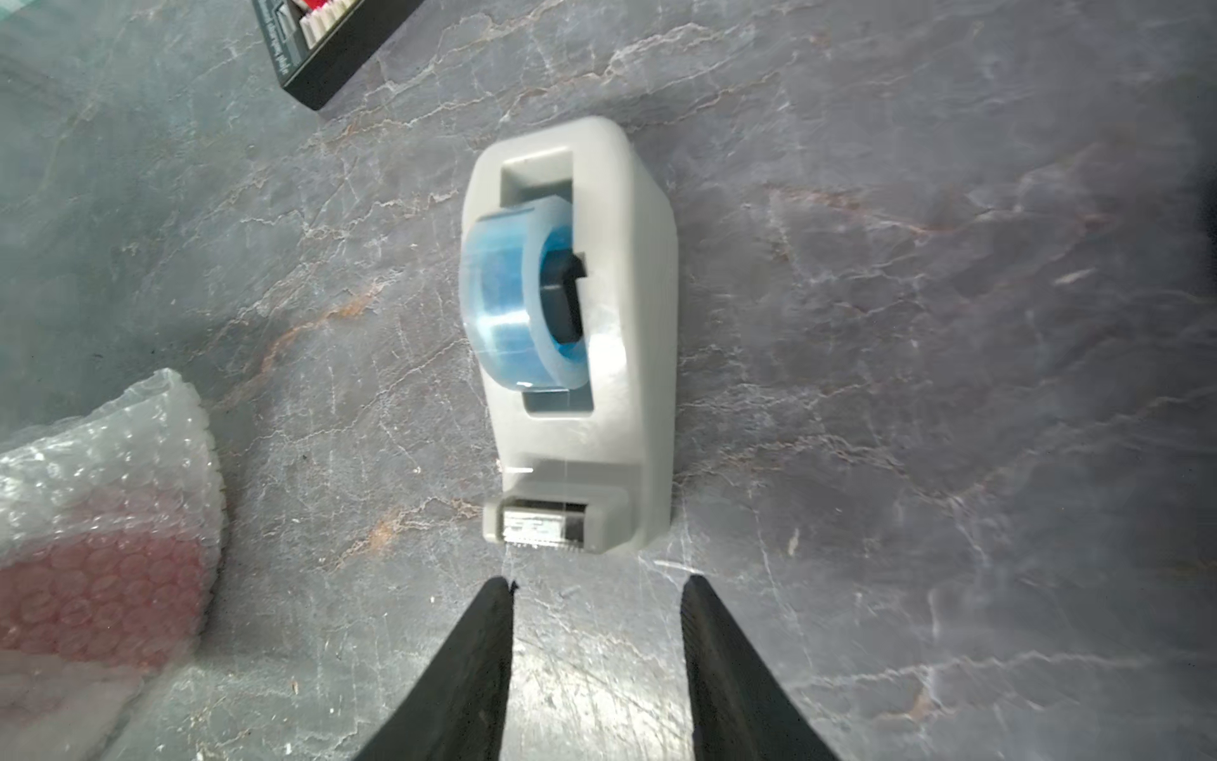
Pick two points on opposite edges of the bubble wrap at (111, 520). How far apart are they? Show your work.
Real size ≈ 13.1 cm
Edge pixels: (111, 401), (111, 730)
Apparent size = 730 − 401 = 329 px
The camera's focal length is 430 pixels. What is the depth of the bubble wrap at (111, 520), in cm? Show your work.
Distance = focal length × real size / apparent size = 430 × 13.1 / 329 = 17.1 cm
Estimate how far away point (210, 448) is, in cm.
19.6
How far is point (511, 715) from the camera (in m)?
0.158
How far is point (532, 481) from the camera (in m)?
0.133
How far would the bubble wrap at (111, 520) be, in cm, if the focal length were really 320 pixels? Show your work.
Distance = focal length × real size / apparent size = 320 × 13.1 / 329 = 12.7 cm
